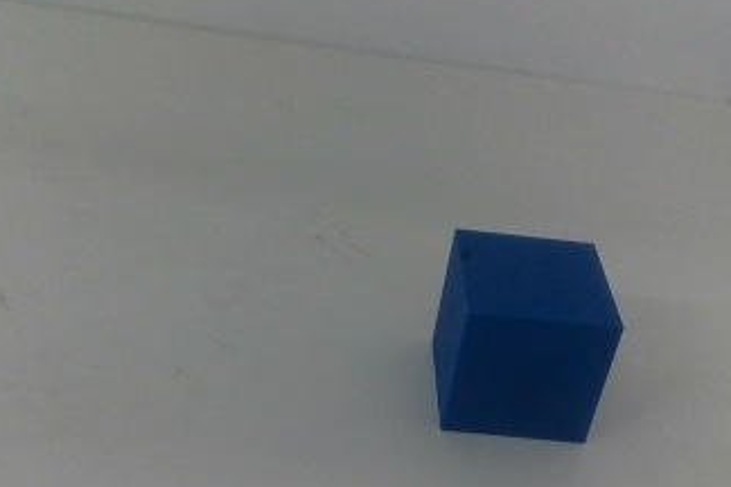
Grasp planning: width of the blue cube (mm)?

62 millimeters.

